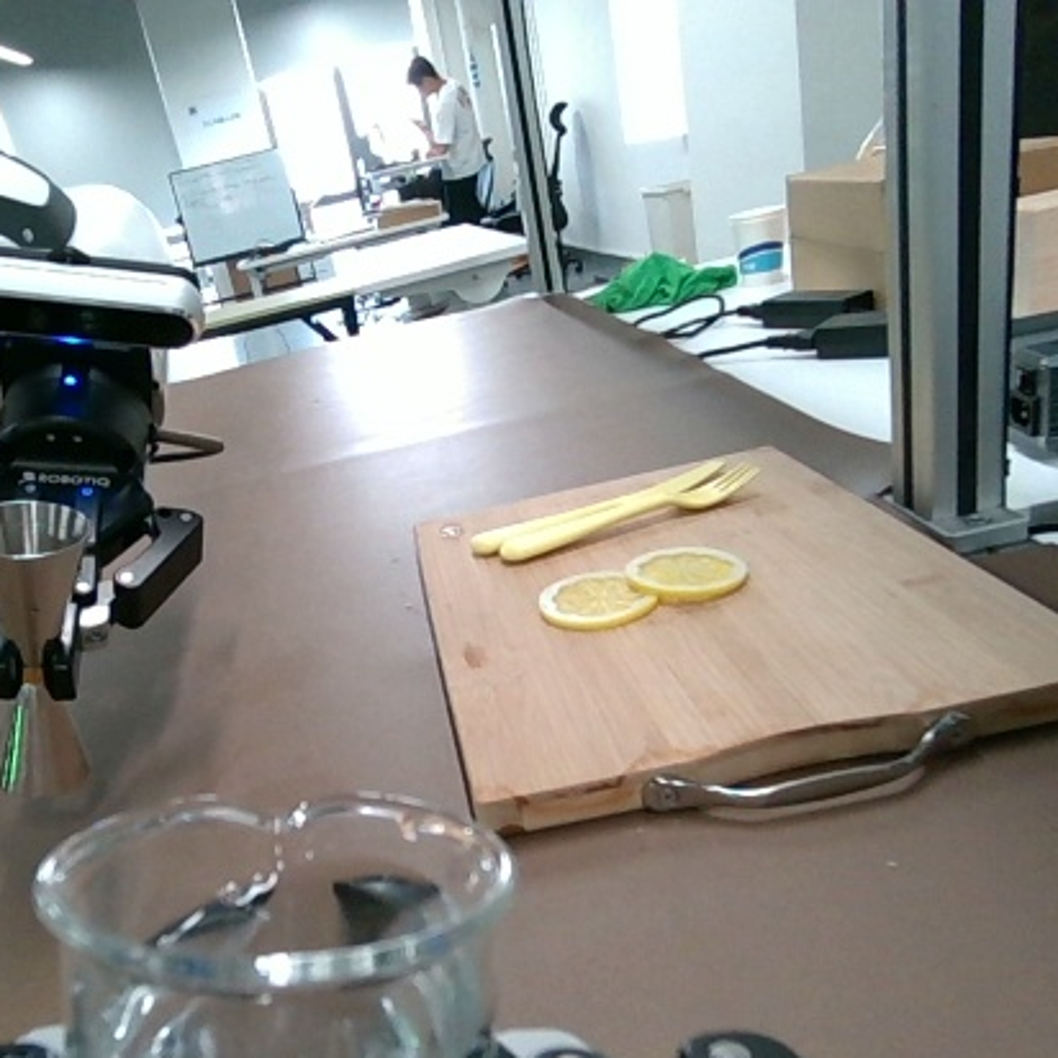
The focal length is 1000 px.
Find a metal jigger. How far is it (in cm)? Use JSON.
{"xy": [24, 545], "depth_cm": 36.5}
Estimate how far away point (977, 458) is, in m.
0.497
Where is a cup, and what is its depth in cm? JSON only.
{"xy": [281, 1002], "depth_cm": 11.7}
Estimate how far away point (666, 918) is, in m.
0.308
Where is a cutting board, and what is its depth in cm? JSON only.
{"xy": [861, 630], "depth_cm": 40.6}
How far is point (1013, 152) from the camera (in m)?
0.448
